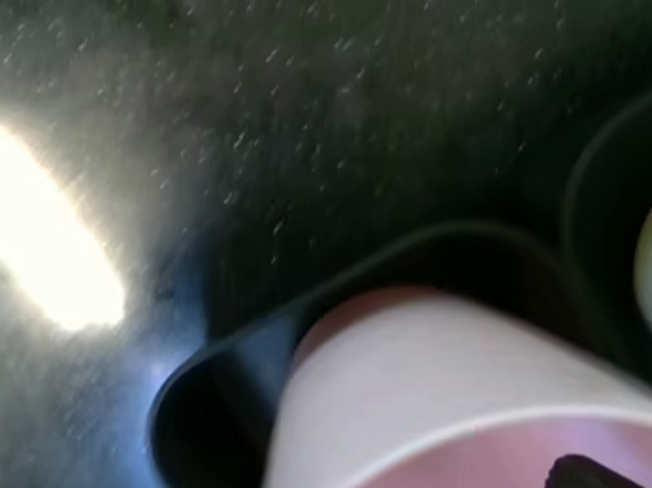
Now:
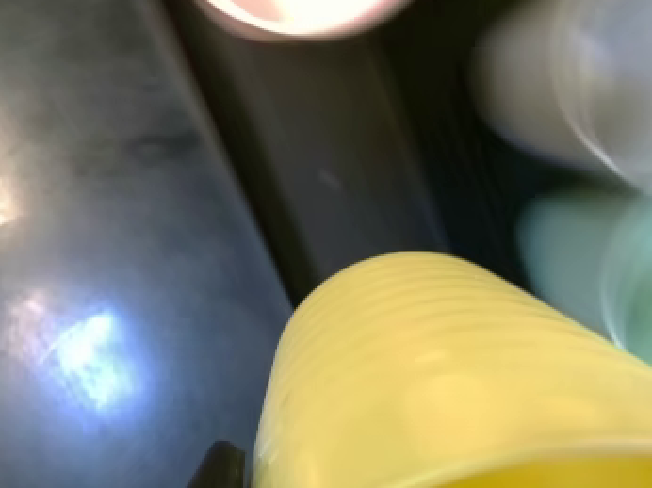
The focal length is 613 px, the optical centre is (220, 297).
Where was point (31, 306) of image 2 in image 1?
out of view
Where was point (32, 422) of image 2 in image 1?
out of view
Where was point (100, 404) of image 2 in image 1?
out of view
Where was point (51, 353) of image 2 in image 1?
out of view
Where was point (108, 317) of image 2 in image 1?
out of view
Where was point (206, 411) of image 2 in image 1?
out of view
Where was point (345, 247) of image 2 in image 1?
out of view
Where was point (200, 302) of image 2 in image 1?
out of view
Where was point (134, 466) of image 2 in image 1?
out of view
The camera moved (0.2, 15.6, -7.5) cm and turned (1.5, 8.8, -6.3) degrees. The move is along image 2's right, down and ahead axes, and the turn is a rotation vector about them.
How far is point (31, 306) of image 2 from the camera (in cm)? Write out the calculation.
In image 1: out of view, so can't triangulate
Estimated depth ≈ 26.9 cm
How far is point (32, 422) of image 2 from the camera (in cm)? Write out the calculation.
In image 1: out of view, so can't triangulate
Estimated depth ≈ 28.1 cm
